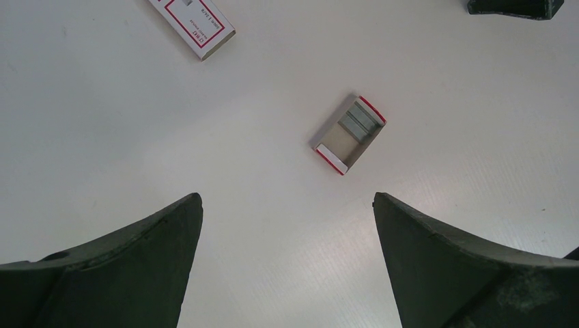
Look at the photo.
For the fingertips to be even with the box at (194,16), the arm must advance 16.6 centimetres.
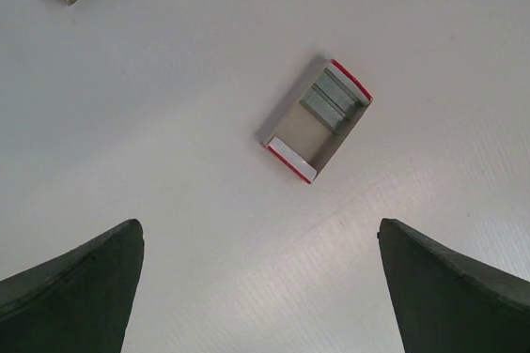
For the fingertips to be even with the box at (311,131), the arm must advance 10.3 centimetres.
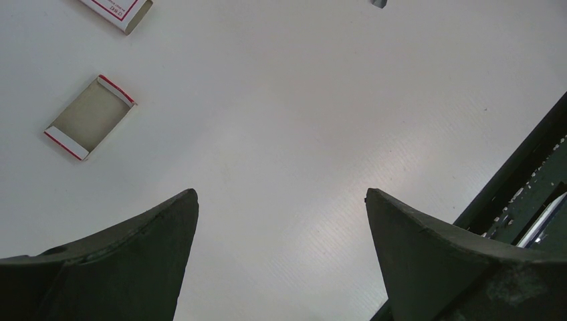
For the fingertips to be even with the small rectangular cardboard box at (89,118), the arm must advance 11.1 centimetres.
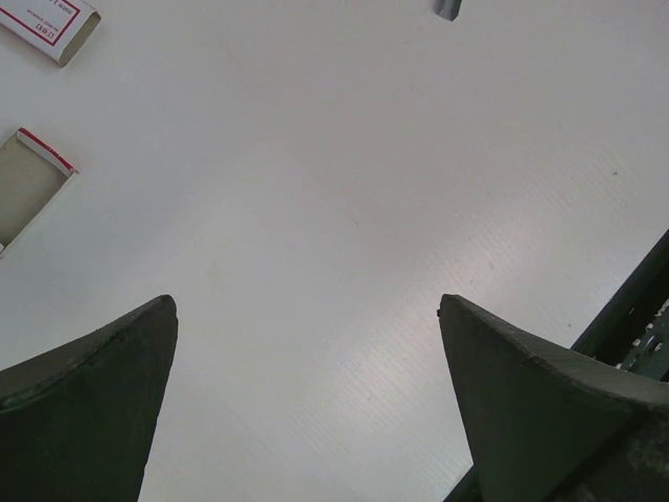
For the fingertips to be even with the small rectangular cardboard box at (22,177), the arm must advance 12.1 centimetres.
